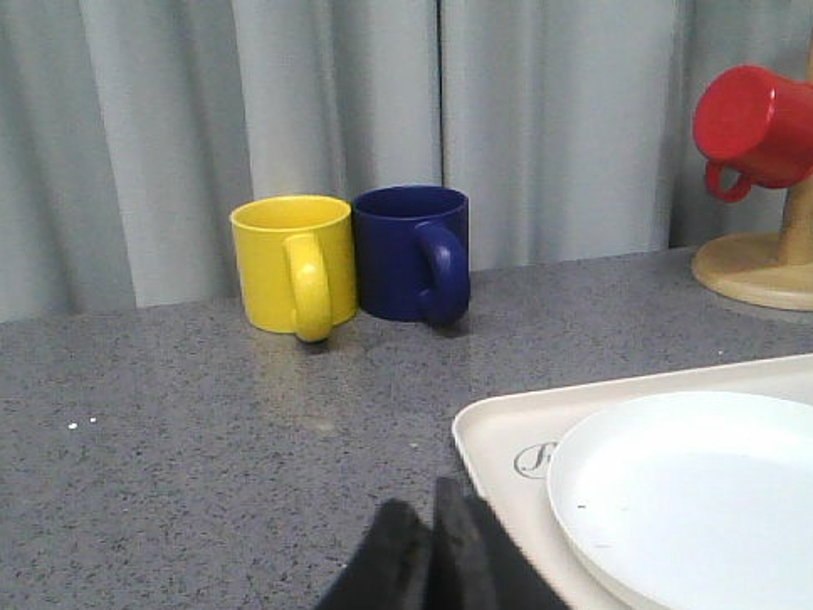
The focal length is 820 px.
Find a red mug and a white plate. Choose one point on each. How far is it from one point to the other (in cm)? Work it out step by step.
Red mug: pixel (766, 125), depth ≈ 54.0 cm
White plate: pixel (766, 525), depth ≈ 38.8 cm
Difference in the image plane ≈ 23.9 cm
Depth difference = 54.0 − 38.8 = 15.2 cm
Distance = √(difference in the image plane² + depth difference²) = √(23.9² + 15.2²) = 28.3 cm
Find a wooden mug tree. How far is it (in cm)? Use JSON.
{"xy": [792, 269], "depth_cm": 64.9}
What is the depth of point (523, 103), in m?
0.67
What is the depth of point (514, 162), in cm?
68.5
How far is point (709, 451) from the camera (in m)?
0.45
